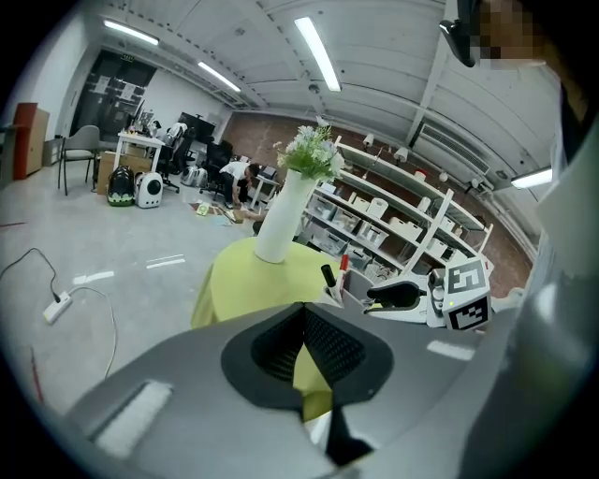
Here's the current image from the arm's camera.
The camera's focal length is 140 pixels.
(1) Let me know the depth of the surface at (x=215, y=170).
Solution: The camera depth at the surface at (x=215, y=170) is 240 cm.
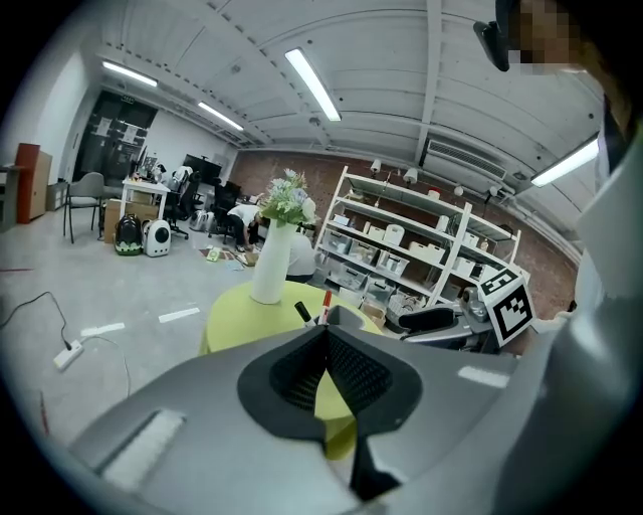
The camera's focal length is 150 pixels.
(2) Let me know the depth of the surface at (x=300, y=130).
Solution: The camera depth at the surface at (x=300, y=130) is 292 cm.
